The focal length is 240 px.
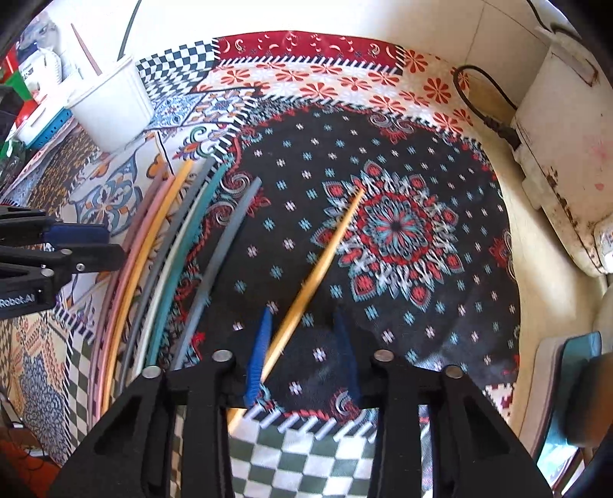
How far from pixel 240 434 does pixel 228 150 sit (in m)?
0.20

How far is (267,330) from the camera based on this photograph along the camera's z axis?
3.99 inches

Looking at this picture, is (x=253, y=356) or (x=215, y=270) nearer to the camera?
(x=253, y=356)

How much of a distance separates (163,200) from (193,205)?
0.03 m

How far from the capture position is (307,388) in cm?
11.0

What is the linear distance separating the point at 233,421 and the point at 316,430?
45 mm

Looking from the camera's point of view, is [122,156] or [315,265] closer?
[315,265]

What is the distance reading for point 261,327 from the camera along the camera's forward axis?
0.10 m

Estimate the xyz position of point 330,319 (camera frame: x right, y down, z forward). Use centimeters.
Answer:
(1.7, 3.6, 12.4)

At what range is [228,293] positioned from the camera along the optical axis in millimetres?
130

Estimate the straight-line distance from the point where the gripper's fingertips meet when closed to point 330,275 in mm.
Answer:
29

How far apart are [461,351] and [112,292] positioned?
236 millimetres

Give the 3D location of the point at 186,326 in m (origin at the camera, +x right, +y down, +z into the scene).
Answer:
(-0.065, 0.042, 0.121)

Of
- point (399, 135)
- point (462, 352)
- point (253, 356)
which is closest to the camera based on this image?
point (253, 356)

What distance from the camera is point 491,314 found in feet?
0.39

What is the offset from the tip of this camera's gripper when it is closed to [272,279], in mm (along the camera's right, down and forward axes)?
(-17, -22, 4)

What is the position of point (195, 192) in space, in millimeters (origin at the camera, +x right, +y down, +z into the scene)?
(-74, -43, 154)

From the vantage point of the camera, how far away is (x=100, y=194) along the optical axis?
6.49 inches

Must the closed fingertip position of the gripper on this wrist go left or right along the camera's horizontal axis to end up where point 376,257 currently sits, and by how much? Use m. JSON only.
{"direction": "right", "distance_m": 0.045}

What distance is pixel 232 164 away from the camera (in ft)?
0.55

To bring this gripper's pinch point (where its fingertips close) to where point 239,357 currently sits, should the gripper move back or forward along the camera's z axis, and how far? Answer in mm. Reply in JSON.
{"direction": "back", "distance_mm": 52}

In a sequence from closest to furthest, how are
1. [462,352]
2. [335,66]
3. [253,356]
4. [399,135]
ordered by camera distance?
1. [253,356]
2. [462,352]
3. [399,135]
4. [335,66]

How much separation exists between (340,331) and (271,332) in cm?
3.9

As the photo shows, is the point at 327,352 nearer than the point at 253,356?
No

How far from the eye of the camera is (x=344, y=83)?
8.31 inches

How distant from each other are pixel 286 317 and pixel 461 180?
17.8 centimetres

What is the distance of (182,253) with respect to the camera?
13.7 cm
